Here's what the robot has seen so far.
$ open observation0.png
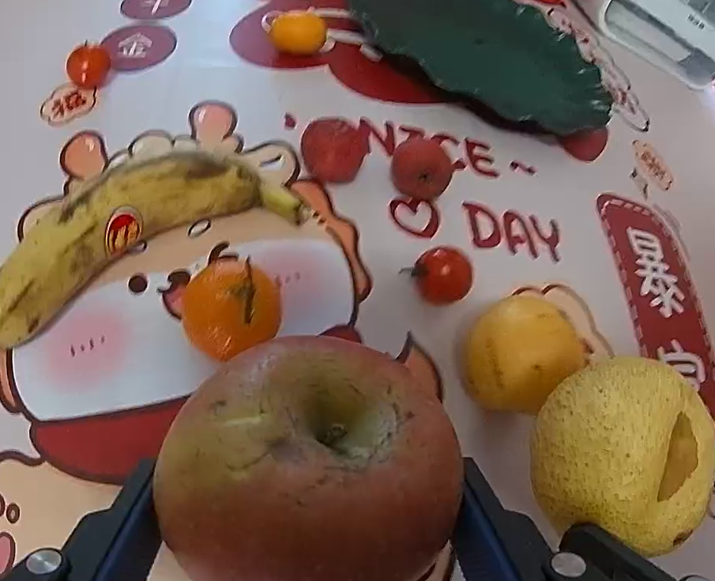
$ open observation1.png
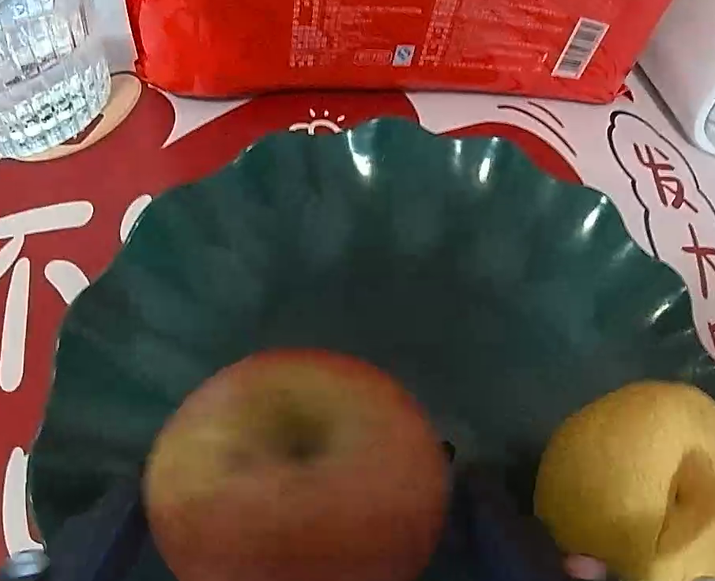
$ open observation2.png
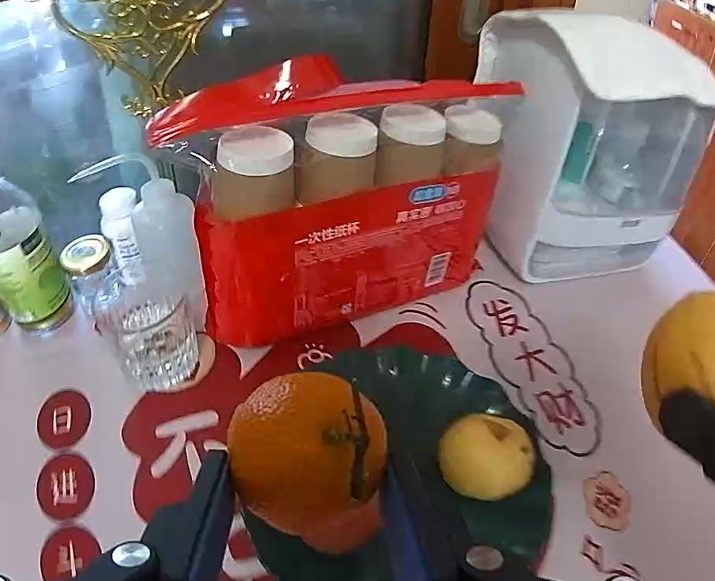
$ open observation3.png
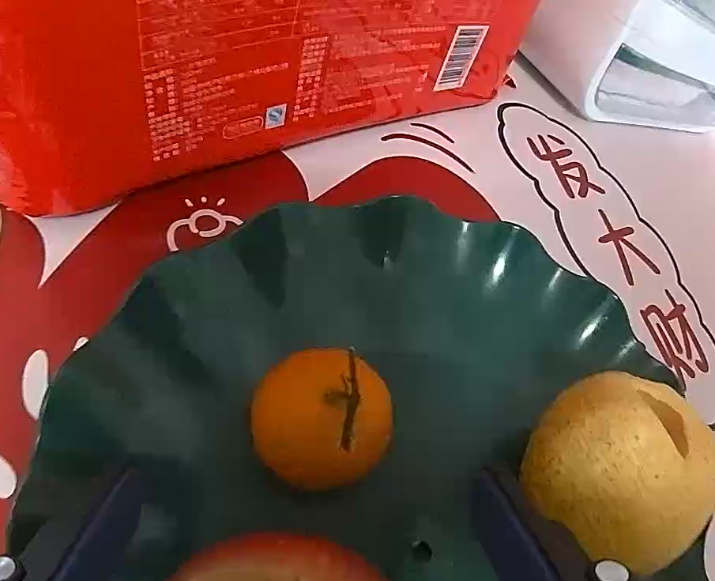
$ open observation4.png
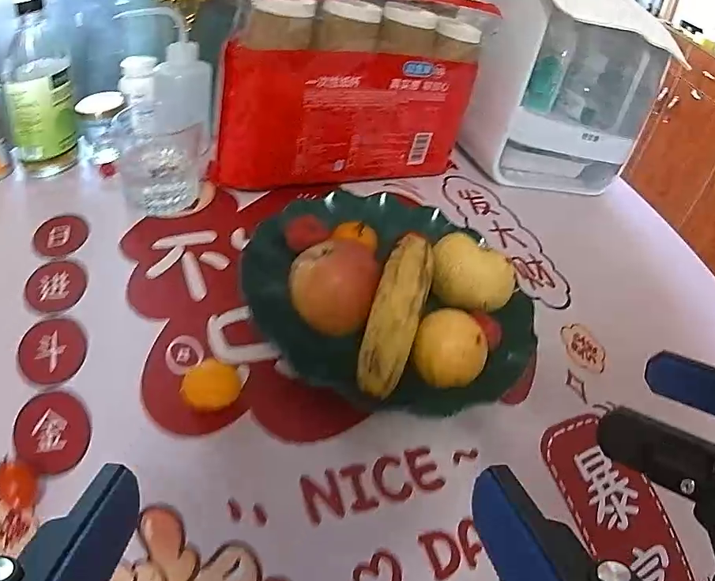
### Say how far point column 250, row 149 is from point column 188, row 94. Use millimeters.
96 millimeters

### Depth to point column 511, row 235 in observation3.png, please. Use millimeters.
182 millimeters

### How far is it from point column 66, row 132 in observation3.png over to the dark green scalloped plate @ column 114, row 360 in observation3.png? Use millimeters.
80 millimeters

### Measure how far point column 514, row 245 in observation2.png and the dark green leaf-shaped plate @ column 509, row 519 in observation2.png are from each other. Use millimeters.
294 millimeters

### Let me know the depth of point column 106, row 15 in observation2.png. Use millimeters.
359 millimeters

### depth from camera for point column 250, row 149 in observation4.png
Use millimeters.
430 millimeters

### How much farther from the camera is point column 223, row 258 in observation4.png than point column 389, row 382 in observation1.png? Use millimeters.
290 millimeters

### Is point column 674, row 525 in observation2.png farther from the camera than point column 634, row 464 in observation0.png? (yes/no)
yes

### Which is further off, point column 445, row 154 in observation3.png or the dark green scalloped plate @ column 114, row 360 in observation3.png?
point column 445, row 154 in observation3.png

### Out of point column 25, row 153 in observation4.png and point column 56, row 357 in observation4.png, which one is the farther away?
point column 25, row 153 in observation4.png

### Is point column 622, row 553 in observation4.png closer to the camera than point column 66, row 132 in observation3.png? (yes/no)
no

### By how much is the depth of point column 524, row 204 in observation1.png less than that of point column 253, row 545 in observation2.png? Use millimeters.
108 millimeters

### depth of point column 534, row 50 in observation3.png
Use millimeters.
296 millimeters

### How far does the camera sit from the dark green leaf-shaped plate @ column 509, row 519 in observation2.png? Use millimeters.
329 millimeters

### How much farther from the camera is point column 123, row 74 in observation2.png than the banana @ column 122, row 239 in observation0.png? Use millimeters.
222 millimeters

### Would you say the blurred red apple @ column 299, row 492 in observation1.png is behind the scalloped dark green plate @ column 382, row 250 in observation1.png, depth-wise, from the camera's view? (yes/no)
no

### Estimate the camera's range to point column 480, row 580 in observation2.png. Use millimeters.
66 millimeters

